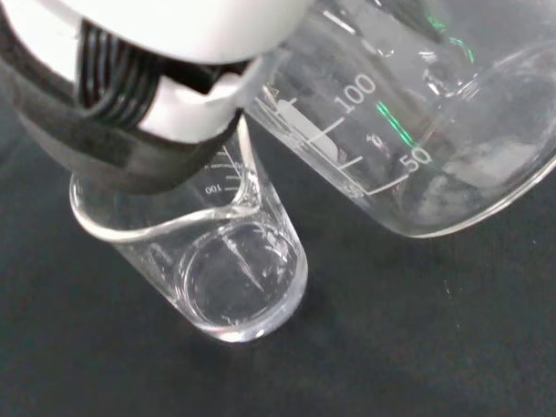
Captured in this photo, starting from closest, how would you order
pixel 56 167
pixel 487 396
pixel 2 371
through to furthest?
pixel 487 396, pixel 2 371, pixel 56 167

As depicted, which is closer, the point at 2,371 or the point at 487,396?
the point at 487,396

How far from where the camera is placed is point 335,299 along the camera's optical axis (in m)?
0.258

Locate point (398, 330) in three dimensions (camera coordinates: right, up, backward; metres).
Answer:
(0.052, -0.053, -0.241)

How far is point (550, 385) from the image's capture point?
0.696 ft

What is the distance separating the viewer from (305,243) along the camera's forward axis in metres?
0.280

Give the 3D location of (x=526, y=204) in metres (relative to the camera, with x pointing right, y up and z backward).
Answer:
(0.114, 0.002, -0.259)

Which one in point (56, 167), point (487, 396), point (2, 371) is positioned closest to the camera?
point (487, 396)

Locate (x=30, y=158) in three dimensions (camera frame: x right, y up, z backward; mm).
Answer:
(-169, 34, -384)

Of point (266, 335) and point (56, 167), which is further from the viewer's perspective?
point (56, 167)

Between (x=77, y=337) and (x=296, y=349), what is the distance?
11.8 centimetres

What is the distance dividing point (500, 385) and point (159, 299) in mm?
164

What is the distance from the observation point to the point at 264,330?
258 mm

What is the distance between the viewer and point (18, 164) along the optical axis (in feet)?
1.261

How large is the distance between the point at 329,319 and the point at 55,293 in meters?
0.156

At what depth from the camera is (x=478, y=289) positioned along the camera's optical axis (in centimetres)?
24.1

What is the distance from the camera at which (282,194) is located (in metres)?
0.303

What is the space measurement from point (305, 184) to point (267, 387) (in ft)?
0.365

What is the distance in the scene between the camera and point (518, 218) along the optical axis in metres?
0.255

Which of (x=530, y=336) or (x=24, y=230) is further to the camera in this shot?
(x=24, y=230)

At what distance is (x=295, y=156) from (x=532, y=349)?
0.513ft

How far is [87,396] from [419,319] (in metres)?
0.158

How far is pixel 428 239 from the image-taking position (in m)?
0.262
